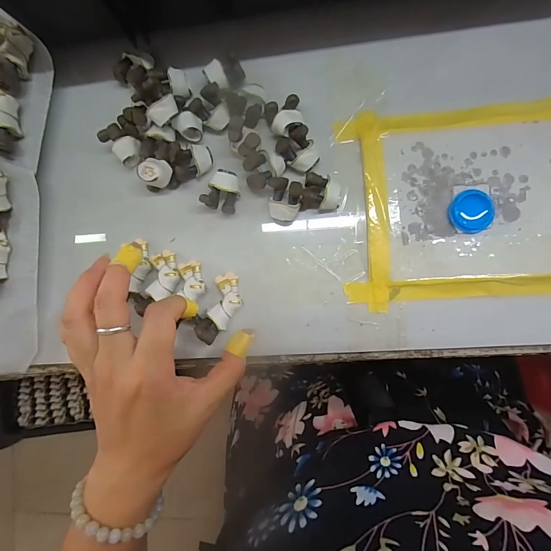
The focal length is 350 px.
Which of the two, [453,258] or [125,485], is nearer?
[125,485]

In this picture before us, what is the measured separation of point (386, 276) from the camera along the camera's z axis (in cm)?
25.2

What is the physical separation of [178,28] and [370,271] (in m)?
0.23

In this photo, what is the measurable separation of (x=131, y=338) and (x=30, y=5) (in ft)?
0.74

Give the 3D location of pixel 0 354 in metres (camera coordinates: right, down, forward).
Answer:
(-0.213, 0.061, 0.269)

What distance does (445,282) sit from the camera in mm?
247

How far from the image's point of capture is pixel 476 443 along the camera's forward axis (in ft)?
0.79

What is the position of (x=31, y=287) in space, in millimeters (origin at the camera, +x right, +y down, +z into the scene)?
(-184, 9, 261)

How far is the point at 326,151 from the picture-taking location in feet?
0.85

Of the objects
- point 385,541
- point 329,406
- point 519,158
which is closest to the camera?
point 385,541

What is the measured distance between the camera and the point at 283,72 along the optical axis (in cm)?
25.7

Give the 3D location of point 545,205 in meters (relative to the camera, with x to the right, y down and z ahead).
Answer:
(0.188, -0.049, 0.242)

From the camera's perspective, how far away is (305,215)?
260 mm

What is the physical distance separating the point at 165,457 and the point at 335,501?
106 millimetres

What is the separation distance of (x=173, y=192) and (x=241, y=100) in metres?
0.09

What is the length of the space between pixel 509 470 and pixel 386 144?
0.24 metres

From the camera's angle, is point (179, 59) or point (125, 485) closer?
point (125, 485)

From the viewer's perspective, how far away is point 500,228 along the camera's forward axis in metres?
0.24

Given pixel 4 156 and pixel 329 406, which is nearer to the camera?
pixel 4 156

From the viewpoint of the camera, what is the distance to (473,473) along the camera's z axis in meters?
0.23

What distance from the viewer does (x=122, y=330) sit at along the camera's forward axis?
19.9cm

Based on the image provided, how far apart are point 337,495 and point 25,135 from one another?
12.84 inches

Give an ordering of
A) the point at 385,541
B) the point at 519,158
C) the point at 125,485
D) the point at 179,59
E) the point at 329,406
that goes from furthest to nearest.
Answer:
the point at 329,406 > the point at 179,59 > the point at 519,158 > the point at 125,485 > the point at 385,541
